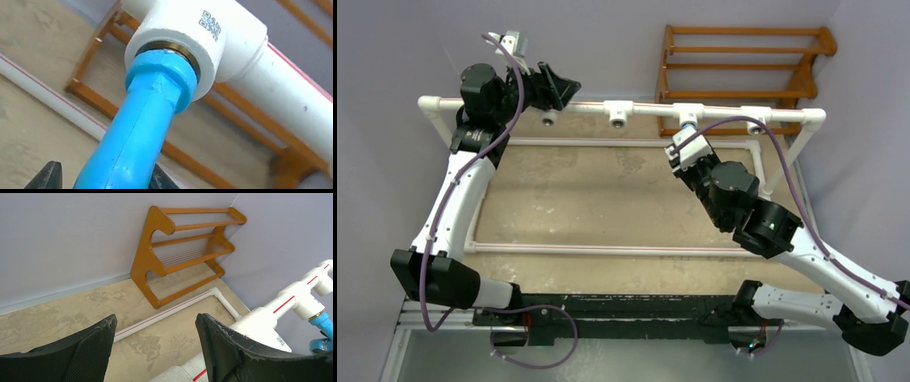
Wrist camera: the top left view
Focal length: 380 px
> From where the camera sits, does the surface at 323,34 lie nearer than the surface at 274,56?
No
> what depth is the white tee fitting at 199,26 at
Close to 0.153m.
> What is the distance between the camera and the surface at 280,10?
Looks like 0.620m.
